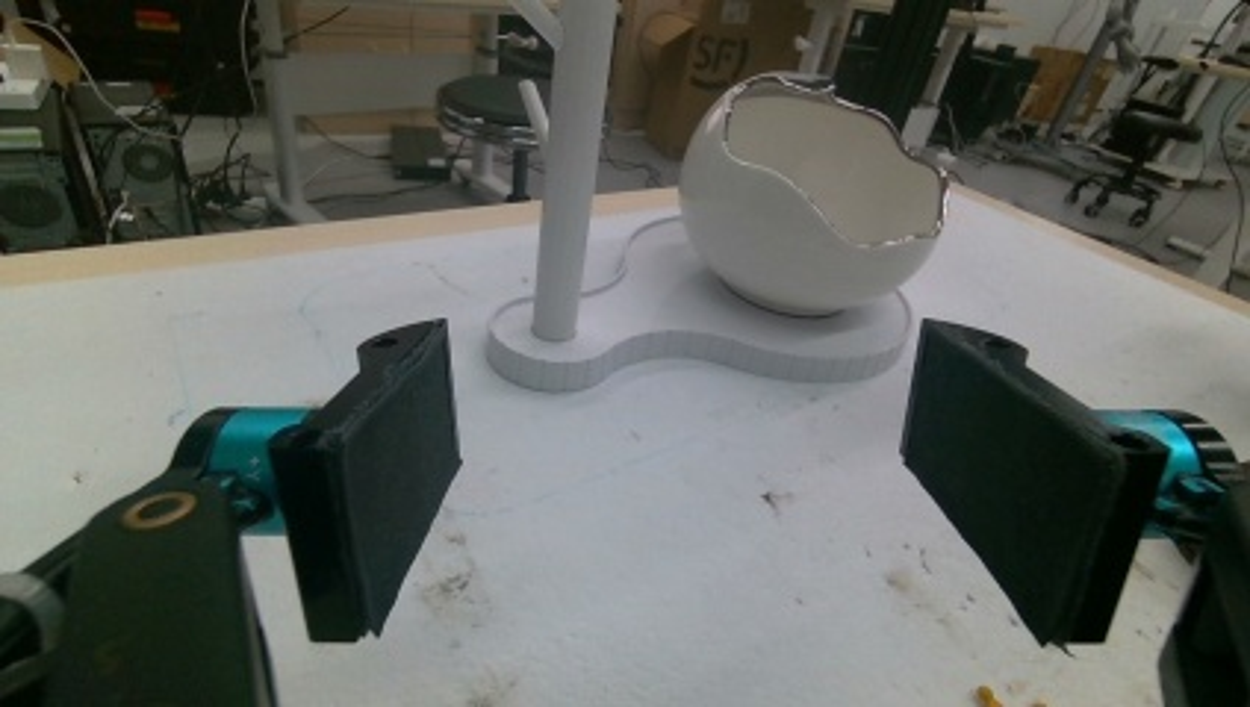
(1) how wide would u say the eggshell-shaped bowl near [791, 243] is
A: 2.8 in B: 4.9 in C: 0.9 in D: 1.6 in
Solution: B: 4.9 in
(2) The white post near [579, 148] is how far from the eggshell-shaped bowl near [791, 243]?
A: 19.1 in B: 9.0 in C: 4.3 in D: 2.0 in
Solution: C: 4.3 in
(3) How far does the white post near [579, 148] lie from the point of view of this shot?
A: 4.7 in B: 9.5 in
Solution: B: 9.5 in
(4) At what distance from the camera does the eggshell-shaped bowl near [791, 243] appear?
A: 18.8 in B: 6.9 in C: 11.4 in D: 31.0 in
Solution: C: 11.4 in
